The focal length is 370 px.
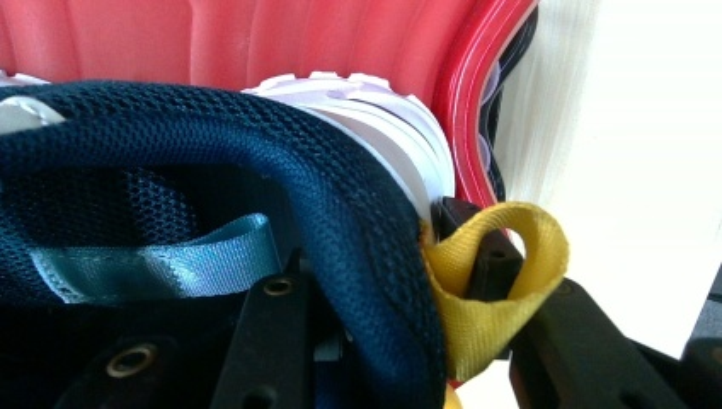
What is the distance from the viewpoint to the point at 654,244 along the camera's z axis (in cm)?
40.4

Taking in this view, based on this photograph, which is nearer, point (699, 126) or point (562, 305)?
point (562, 305)

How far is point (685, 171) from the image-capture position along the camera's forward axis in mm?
381

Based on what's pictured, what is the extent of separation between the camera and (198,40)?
0.436ft

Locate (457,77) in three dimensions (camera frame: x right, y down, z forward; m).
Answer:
(0.039, -0.050, 0.146)

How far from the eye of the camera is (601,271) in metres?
0.43

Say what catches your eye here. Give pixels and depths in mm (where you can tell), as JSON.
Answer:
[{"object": "blue mesh collar", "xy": [257, 166]}, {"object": "red shelf", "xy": [256, 43], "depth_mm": 140}]

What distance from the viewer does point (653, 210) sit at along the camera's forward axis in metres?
0.40

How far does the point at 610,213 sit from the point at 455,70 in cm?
36.6

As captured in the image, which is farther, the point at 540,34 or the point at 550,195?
the point at 550,195

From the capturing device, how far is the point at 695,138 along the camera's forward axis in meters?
0.37

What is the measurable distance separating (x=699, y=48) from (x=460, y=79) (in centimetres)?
37.2

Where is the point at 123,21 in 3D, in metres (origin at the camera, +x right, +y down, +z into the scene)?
(-0.082, -0.064, 0.128)

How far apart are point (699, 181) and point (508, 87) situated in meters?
0.22

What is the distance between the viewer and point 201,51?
13.4 cm

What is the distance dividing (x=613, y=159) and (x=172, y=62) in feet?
1.43

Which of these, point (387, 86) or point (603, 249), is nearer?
point (387, 86)

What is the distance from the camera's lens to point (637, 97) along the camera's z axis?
1.249 feet
